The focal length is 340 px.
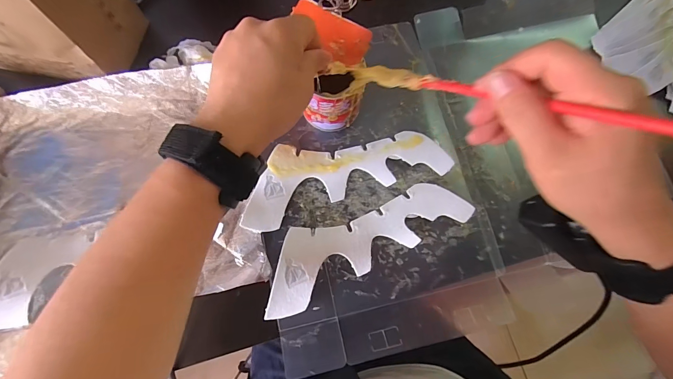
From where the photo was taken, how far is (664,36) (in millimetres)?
363

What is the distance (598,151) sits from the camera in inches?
6.43

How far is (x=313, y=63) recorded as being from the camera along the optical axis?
0.255 meters

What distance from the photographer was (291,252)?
0.315 meters

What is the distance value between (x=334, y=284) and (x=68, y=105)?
341mm

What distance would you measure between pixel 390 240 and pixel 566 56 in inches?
8.53

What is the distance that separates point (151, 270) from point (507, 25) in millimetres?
447

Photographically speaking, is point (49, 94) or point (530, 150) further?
point (49, 94)

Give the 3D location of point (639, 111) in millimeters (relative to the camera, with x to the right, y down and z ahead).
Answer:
(137, -35, 152)

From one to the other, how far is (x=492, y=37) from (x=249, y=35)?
31.8 cm

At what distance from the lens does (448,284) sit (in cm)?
32.9

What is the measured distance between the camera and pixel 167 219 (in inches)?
7.12

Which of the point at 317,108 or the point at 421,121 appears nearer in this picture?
the point at 317,108

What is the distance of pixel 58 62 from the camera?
332 millimetres

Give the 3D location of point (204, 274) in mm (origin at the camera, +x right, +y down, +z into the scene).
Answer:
(-129, 84, 327)

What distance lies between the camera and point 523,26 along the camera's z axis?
0.407 metres

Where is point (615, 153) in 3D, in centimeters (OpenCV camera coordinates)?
(13.3, -1.7, 16.1)

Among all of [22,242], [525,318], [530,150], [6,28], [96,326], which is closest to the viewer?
[96,326]

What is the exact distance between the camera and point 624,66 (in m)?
0.367

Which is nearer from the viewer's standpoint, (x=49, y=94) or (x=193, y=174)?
(x=193, y=174)

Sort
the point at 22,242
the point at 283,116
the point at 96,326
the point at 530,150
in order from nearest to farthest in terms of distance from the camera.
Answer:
the point at 96,326 < the point at 530,150 < the point at 283,116 < the point at 22,242

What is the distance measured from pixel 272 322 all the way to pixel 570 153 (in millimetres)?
273

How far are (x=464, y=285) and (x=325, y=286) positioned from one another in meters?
0.137
